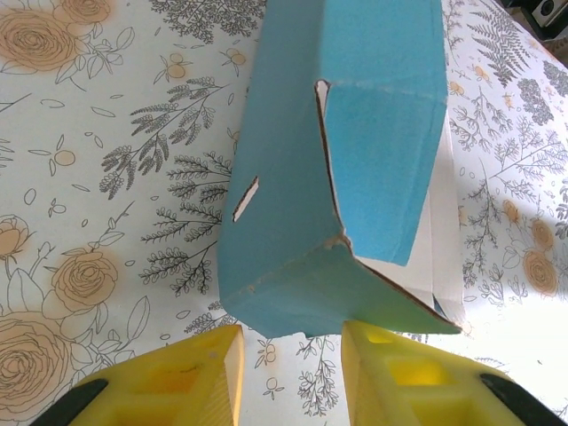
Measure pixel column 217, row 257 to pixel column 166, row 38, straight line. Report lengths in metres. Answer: 0.156m
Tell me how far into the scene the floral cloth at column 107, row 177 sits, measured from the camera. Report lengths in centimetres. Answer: It's roughly 18.3cm from the lens.
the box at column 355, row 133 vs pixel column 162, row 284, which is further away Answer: Pixel column 162, row 284, it's more distant.
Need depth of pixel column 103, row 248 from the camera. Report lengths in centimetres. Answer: The camera is 17.0cm from pixel column 103, row 248.
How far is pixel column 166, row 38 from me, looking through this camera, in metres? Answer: 0.231m.
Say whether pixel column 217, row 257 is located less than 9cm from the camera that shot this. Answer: No
